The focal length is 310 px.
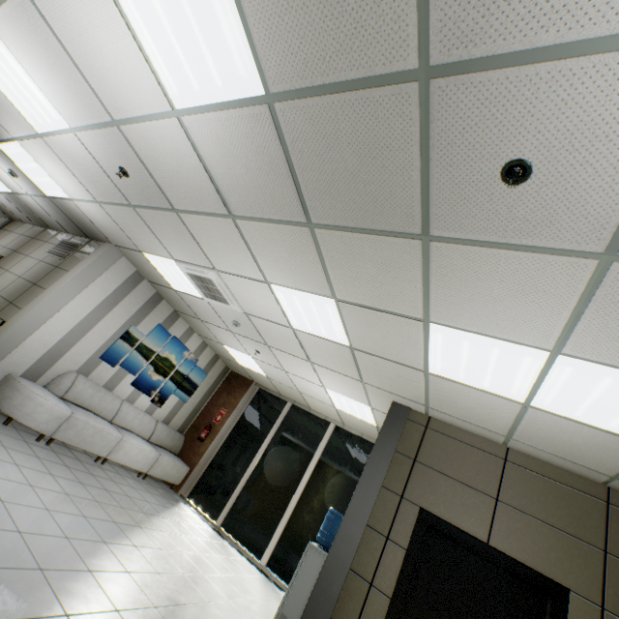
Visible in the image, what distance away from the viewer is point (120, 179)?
389cm

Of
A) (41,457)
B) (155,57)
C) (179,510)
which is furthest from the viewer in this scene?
(179,510)

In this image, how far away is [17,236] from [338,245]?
9.56 metres

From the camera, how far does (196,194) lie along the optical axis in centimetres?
330

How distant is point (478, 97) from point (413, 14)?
0.46 metres

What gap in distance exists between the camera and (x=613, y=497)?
11.5 feet

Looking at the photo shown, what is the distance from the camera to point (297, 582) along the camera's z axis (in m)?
4.07

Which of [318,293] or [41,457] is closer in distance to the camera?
[318,293]

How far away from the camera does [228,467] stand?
791cm

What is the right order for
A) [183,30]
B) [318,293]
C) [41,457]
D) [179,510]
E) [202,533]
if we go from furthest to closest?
[179,510], [202,533], [41,457], [318,293], [183,30]

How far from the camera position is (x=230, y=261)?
4074mm

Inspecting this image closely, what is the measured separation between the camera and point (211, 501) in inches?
295

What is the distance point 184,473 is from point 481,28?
928 cm

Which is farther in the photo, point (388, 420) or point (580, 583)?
point (388, 420)

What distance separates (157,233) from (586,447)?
588 cm

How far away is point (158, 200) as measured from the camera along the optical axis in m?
3.82

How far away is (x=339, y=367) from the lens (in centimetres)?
493

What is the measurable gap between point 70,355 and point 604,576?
8.23 metres

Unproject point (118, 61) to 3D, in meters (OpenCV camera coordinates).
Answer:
(-1.51, -1.96, 2.44)

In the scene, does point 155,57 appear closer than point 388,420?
Yes

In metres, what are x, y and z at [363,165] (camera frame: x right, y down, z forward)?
(0.36, -0.95, 2.05)

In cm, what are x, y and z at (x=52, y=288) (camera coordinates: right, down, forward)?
(-459, -37, 553)

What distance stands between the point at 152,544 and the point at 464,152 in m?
5.57
